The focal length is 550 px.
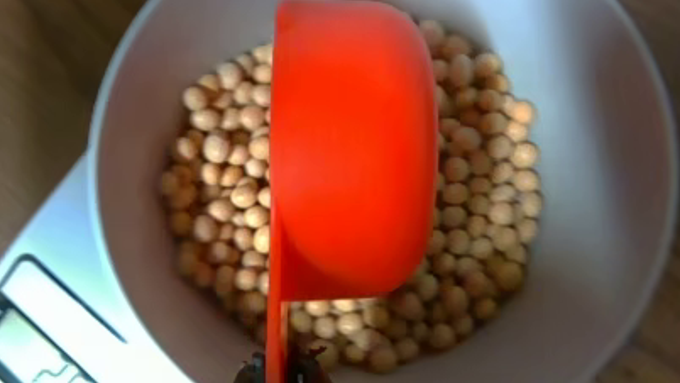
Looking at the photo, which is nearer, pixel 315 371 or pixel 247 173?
pixel 315 371

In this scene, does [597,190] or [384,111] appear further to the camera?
[597,190]

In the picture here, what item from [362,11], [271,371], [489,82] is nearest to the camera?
[271,371]

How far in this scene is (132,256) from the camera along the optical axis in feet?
0.389

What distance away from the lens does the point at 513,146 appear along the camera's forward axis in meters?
0.154

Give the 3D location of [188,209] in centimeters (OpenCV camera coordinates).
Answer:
(-4.0, 0.5, 14.2)

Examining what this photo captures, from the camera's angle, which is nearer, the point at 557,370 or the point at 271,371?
the point at 271,371

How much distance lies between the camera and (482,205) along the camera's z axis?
152 mm

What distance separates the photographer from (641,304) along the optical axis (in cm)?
11.1

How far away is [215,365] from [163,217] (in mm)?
40

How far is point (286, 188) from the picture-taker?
93 mm

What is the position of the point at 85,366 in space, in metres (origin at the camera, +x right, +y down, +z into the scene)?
(-0.084, 0.058, 0.170)

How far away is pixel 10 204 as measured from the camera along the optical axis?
0.197m

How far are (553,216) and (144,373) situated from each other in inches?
5.11

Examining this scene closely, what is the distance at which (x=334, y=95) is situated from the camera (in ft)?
0.313

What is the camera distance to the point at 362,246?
3.86 inches

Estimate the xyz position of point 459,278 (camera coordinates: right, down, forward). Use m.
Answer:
(0.031, 0.023, 0.150)

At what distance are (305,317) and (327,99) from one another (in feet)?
0.229

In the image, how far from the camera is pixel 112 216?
117 mm

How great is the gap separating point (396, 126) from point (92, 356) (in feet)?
0.440

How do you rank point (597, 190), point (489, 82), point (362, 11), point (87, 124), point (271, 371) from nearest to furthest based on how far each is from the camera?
point (271, 371) → point (362, 11) → point (597, 190) → point (489, 82) → point (87, 124)

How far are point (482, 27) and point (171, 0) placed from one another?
0.080 m

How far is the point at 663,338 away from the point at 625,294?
99mm
